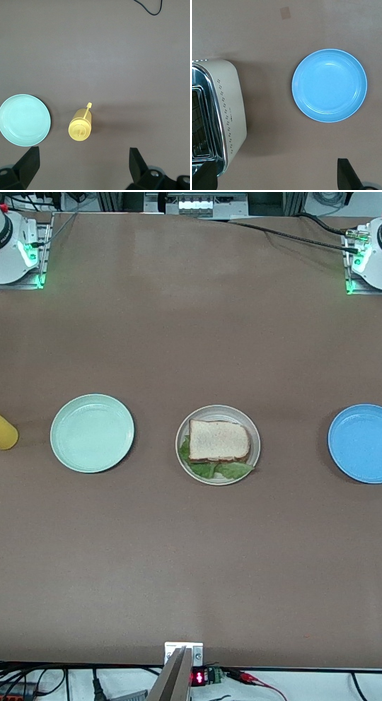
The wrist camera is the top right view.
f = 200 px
Query: Judging by the image, how wide do you think the blue plate @ (329, 85) is in m? Reply in plain English.
Result: 0.201 m wide.
Query: Where along the depth axis is the blue plate @ (329, 85), counting from the camera in m? Reply in plain English.
Result: About 0.554 m.
